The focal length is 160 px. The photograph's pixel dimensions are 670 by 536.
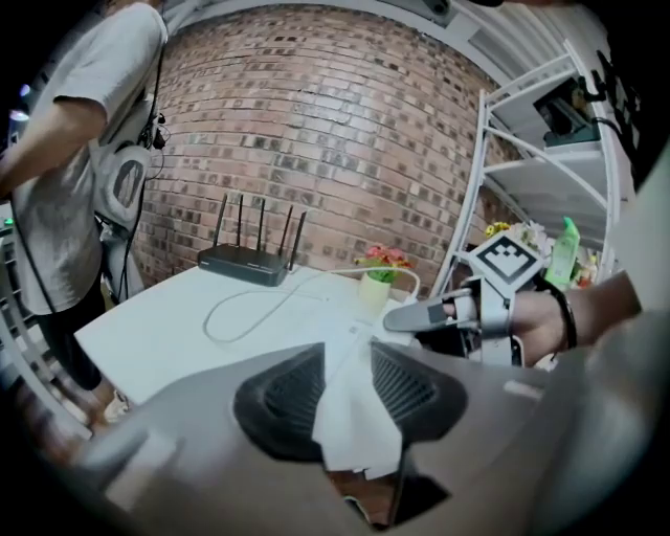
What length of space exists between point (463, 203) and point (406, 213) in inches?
12.25

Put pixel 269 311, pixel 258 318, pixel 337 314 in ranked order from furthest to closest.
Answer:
1. pixel 337 314
2. pixel 269 311
3. pixel 258 318

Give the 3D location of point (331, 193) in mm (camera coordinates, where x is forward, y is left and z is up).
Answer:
(557, 29, 276)

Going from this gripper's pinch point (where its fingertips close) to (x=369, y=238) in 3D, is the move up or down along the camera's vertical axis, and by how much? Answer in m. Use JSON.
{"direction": "up", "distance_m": 0.167}

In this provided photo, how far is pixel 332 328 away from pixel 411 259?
0.498m

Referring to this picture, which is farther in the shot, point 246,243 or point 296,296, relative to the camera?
point 246,243

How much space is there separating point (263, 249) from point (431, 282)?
2.522 feet

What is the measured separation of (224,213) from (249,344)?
577 millimetres

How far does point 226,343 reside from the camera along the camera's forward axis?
191 millimetres

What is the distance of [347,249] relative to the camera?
0.621 m

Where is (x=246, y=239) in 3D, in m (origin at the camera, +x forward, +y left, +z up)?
(0.579, 0.374, 0.112)

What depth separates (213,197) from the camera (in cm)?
51.6

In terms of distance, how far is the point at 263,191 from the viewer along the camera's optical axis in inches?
21.00

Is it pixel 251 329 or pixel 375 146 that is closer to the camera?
pixel 251 329

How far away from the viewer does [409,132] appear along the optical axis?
497 mm

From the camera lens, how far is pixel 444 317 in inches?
5.47

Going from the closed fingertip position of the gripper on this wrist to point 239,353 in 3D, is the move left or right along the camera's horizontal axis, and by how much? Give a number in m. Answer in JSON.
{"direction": "left", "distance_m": 0.150}

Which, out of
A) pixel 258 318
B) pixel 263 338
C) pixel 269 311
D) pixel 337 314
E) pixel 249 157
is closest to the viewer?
pixel 263 338

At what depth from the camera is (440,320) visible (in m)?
0.140

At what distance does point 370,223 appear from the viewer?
1.962ft

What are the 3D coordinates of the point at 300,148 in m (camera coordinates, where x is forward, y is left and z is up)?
(0.499, 0.142, 0.445)

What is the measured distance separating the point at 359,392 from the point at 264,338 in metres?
0.169

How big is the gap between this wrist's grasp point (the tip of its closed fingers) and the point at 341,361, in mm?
164

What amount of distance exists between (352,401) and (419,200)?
68.8cm

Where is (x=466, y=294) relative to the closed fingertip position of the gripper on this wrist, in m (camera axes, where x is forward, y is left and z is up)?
(0.028, -0.126, 0.024)

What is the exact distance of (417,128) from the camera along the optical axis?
491 millimetres

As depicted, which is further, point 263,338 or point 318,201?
point 318,201
